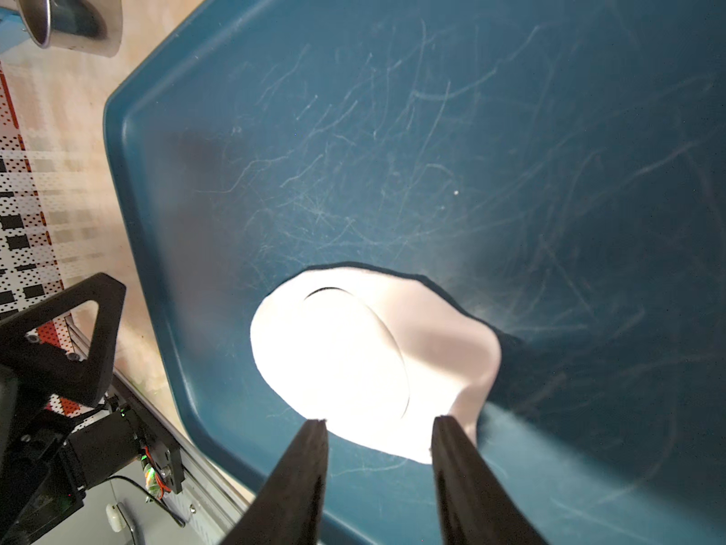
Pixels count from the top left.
Query: If a tape measure were stretched from the neat round dumpling wrapper to the dough, which way would it unroll in the image, right or left?
A: right
B: left
Result: A: right
Query: Which direction, right or left, is a sideways-moving arm going if it passes over the neat round dumpling wrapper before the dough?
A: left
B: right
Result: B: right
